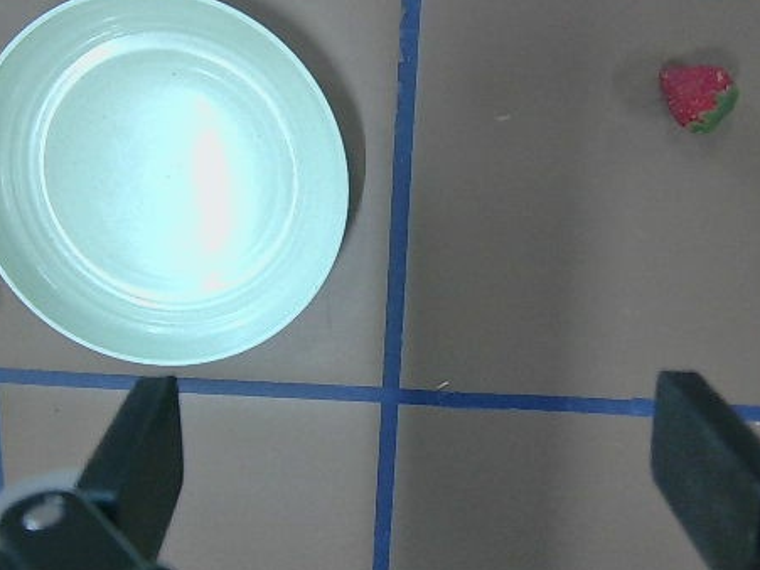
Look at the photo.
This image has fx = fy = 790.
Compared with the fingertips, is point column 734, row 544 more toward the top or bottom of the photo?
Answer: Point column 734, row 544 is nearer the bottom of the photo than the fingertips.
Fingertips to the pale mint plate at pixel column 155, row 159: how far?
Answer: 11.3 in.
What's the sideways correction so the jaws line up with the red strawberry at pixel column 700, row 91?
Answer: From here, 5.7 in right.
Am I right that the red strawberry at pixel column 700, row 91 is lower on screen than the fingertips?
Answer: No.
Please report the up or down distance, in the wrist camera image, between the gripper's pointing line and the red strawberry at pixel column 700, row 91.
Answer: Offset is 1.7 in up.
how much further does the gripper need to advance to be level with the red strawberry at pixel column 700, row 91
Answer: The red strawberry at pixel column 700, row 91 is 9.0 in ahead.
